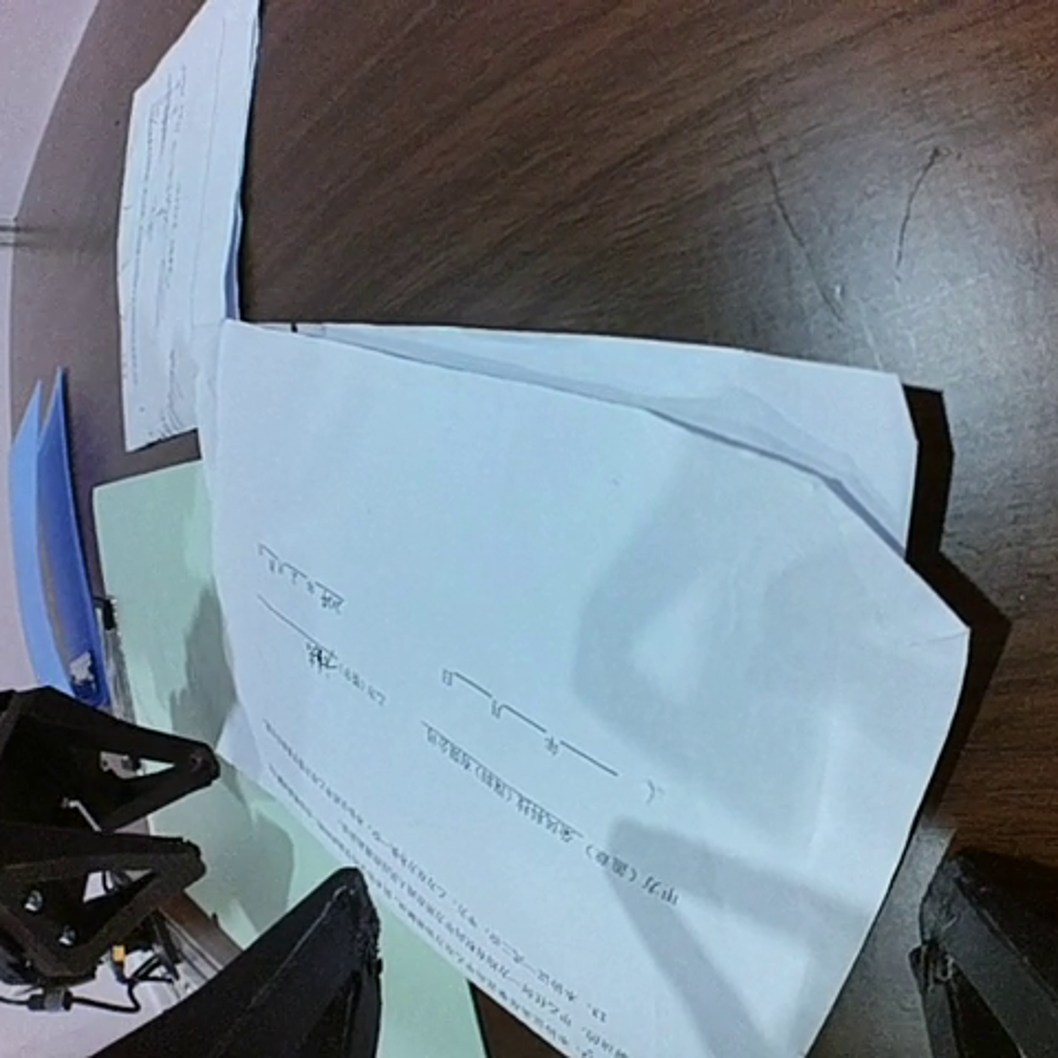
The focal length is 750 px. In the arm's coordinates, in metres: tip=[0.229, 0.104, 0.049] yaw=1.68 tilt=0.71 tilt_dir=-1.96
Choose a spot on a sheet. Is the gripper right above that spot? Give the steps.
Sheet: at (585, 666)
Going straight down, the gripper lands at: (738, 841)
Error right in the picture ≈ -0.031 m
Error up in the picture ≈ 0.024 m
Picture right, in the arm's axes = (cos(yaw), sin(yaw)) = (cos(1.68), sin(1.68)) = (-0.109, 0.994)
Picture up, in the arm's axes = (-sin(yaw), cos(yaw)) = (-0.994, -0.109)
Move = error right × picture right + error up × picture up = -0.031 × (-0.109, 0.994) + 0.024 × (-0.994, -0.109) = (-0.020, -0.033) m
Goal = tip + move = (0.229, 0.104) + (-0.020, -0.033) = (0.209, 0.071) m
Length of the move = √((-0.020)² + (-0.033)²) = 0.039 m
Lined up (within 0.02 m)? 0.039 ≥ 0.02, so no
